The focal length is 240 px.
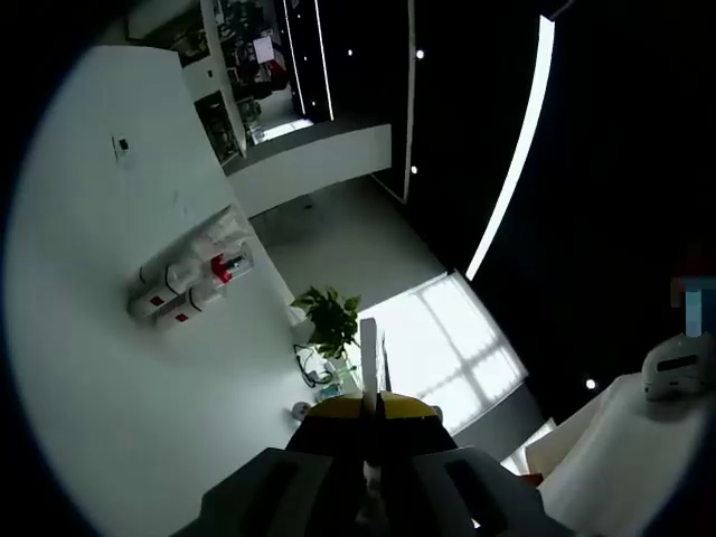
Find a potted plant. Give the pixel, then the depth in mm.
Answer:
(327, 316), 1145 mm

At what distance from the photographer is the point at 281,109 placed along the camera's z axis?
14.997ft

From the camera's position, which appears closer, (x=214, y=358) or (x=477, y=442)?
(x=214, y=358)

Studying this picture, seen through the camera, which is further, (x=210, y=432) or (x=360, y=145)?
(x=360, y=145)

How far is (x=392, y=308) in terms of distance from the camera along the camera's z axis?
2764 mm

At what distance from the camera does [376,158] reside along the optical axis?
2824 mm

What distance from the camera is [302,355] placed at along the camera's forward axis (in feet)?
3.55

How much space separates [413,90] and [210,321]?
9.205 ft

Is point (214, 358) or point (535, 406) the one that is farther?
point (535, 406)

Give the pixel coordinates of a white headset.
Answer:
(679, 369)

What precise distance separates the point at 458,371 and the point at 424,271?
1.33 m

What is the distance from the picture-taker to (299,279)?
114.25 inches

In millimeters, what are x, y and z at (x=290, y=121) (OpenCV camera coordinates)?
(-2030, -4177, 4807)

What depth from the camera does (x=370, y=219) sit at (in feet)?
11.09

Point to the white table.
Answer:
(101, 426)

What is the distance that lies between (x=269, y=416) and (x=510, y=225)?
2.62m

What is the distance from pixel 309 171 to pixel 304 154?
0.24m

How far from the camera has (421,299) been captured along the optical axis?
2.82m

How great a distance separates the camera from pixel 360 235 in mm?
3238

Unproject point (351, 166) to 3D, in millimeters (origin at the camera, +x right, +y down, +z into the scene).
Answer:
(-221, -1506, 2772)
